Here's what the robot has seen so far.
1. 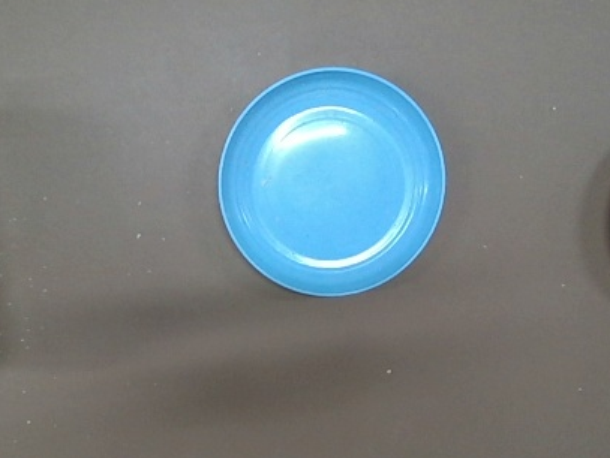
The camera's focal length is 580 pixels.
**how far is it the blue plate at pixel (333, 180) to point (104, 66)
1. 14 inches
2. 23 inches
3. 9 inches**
3

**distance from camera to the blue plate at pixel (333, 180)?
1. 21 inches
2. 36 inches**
1

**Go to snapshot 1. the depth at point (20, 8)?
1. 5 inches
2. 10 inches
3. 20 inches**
3

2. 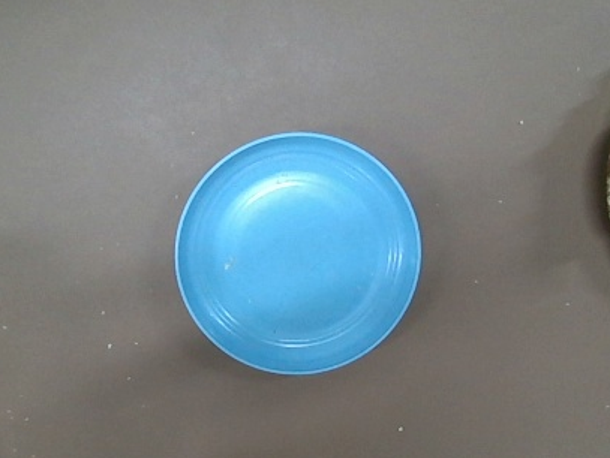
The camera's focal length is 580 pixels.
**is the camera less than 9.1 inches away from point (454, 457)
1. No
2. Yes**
1

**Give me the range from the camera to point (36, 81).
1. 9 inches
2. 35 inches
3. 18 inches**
3

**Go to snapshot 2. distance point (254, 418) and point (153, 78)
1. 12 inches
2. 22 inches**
1

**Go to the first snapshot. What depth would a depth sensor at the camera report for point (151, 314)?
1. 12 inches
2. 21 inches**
2

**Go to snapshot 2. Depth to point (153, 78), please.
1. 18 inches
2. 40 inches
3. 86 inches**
1

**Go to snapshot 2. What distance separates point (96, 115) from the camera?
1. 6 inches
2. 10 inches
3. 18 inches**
3

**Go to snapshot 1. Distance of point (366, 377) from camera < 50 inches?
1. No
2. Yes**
2

